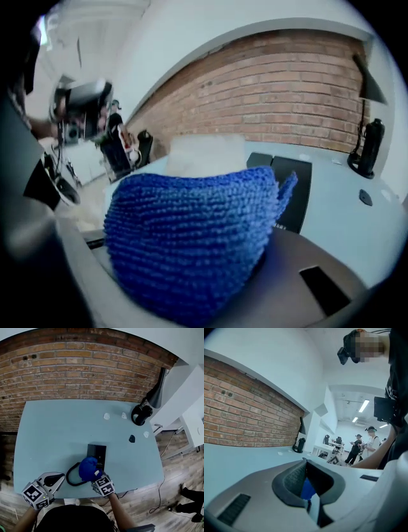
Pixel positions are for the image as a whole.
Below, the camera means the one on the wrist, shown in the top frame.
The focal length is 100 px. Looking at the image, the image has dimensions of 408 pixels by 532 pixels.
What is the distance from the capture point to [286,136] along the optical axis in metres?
0.46

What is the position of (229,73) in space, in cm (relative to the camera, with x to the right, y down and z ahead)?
(16.1, -58.5, 49.2)

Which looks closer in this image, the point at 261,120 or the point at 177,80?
the point at 261,120

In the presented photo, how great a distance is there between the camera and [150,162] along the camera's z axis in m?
2.28

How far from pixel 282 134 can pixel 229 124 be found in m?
0.36

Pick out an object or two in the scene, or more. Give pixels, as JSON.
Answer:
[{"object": "cloth", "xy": [192, 238]}, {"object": "telephone", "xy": [365, 197]}]

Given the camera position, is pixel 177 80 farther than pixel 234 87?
Yes

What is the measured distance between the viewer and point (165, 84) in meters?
0.86

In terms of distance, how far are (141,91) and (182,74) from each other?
28.31 inches

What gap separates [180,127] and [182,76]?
1.693 ft

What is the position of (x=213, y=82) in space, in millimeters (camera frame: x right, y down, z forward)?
(62, -584, 586)

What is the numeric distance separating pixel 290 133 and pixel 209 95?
620mm

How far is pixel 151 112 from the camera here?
1273 mm

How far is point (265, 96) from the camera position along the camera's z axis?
17.34 inches

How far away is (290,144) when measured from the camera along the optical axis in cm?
44.9

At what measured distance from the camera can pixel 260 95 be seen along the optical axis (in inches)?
17.89

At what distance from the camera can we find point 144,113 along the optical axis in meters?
1.46

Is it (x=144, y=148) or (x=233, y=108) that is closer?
(x=233, y=108)
